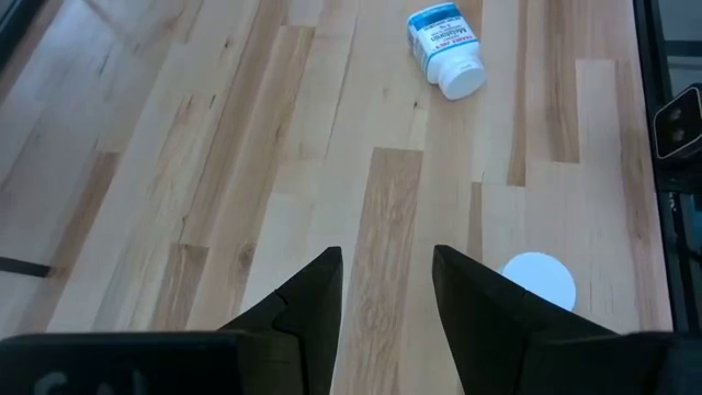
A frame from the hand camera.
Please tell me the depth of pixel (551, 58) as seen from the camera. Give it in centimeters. 33.8 cm
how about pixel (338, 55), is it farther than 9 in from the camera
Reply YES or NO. YES
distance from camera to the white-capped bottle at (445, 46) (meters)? 0.313 m
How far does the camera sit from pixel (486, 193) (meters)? 0.301 m
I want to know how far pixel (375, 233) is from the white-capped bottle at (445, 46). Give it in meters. 0.176 m
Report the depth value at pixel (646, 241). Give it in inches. 10.6 in
